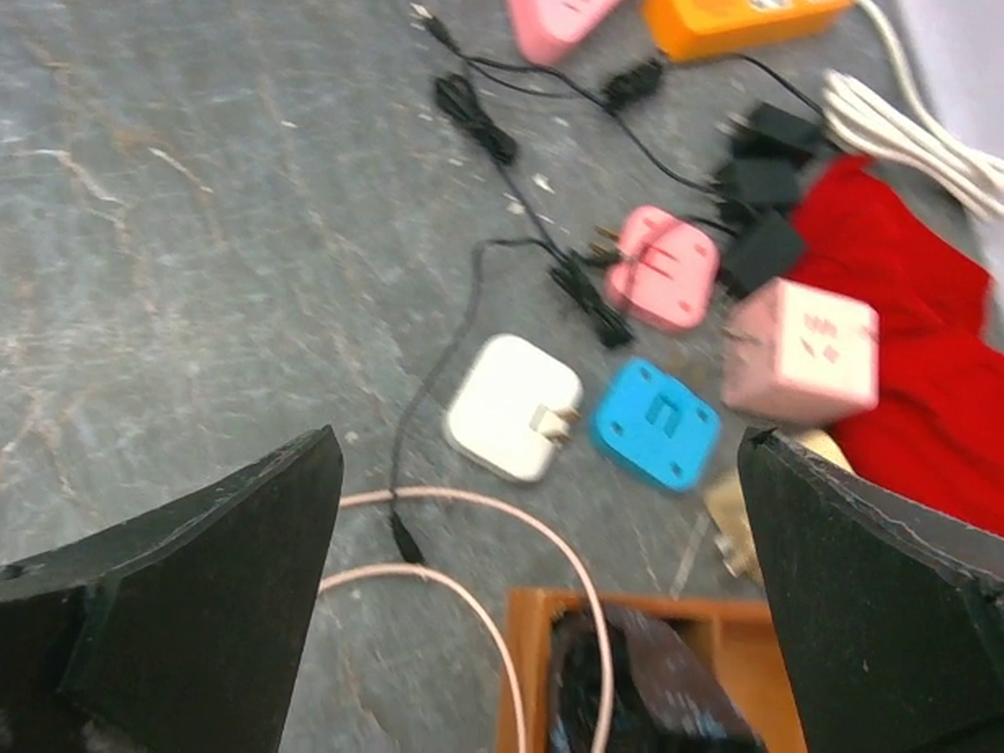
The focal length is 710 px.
A guess about which side of the white plug at [513, 409] the black adapter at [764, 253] is on turned out incorrect. Which side was guessed, right or left?
left

Slicing the image top to bottom at a point between the black adapter and the white plug at [513, 409], would the white plug at [513, 409] be in the left or right half?
left

Treating the picture as a map oriented with south at the top, which is further south: the black adapter or the white plug at [513, 409]?
the black adapter

If an object sitting exactly at the photo's centre swapped places with the blue plug at [653, 427], which way would that object move, left or right?
right

Pushing the blue plug at [653, 427] from its left side in the image, would it travel toward the middle or the edge of the photo?
the edge

